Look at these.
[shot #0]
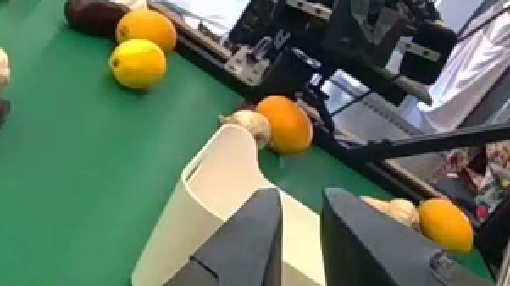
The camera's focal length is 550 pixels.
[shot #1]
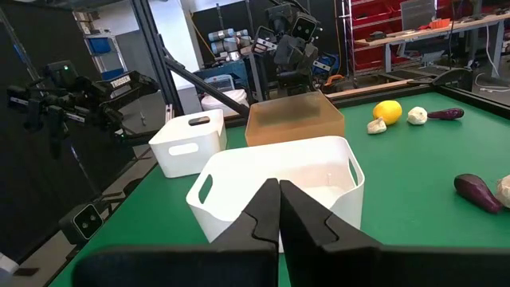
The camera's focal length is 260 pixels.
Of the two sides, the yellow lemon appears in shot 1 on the right.
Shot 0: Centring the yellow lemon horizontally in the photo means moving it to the right.
